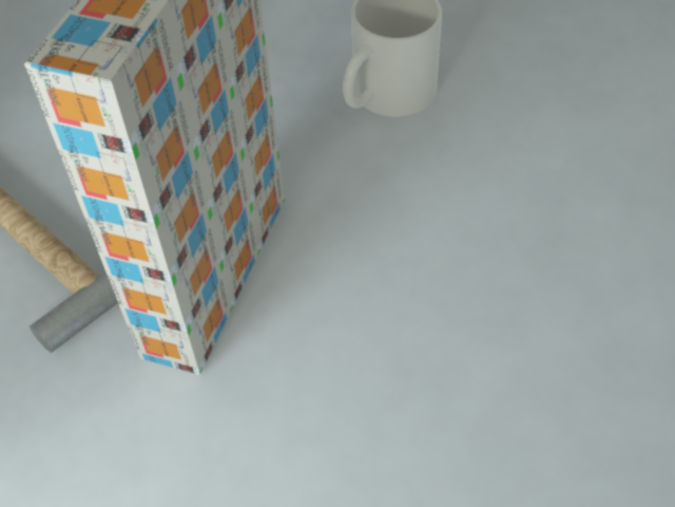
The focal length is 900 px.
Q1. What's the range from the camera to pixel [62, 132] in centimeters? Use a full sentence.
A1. Relative to the camera, pixel [62, 132] sits at a depth of 50.9 centimetres.

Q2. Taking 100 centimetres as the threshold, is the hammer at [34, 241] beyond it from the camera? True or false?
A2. False

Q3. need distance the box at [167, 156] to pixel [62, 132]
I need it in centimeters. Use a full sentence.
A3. In the real scene, the box at [167, 156] and pixel [62, 132] are separated by 6.3 centimetres, point to point.

